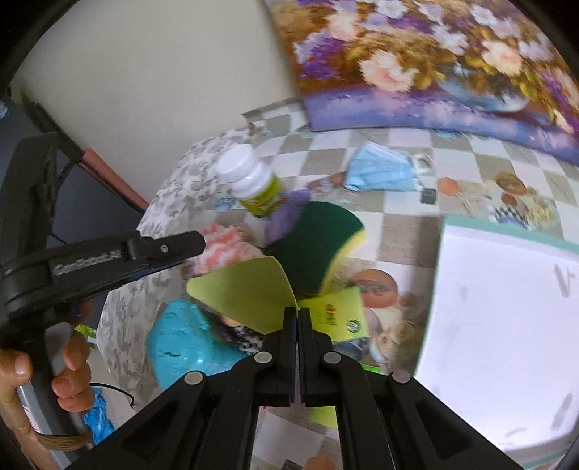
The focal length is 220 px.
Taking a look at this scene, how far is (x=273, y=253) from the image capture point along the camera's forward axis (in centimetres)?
24.2

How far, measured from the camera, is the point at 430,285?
7.19 inches

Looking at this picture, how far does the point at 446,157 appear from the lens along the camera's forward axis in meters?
0.229

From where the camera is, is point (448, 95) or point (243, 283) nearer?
point (243, 283)

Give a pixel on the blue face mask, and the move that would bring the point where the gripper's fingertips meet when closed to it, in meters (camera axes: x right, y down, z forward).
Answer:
(380, 174), offset (0.100, -0.130, 0.103)

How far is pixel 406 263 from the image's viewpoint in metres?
0.202

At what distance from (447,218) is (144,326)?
0.475m

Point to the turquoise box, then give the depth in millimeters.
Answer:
(177,347), 160 millimeters

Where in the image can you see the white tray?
(507, 325)

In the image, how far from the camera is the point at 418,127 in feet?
0.883

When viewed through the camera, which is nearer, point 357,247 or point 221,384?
point 221,384

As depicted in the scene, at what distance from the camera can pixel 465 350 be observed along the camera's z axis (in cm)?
13.9

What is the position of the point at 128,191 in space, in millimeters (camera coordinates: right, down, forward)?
(-1115, -428, 1154)

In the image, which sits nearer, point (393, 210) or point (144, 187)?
point (393, 210)

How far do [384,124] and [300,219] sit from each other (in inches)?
8.94

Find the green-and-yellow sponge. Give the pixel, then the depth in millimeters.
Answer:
[318,246], 221 millimeters

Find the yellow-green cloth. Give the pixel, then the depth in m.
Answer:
[246,293], 0.141 m

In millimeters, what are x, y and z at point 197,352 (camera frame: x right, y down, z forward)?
(-78, 79, 156)

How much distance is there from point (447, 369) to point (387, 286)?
0.335 ft

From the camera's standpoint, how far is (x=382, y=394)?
60mm

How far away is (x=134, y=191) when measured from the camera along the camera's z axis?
3.930 feet

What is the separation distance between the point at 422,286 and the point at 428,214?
84 mm
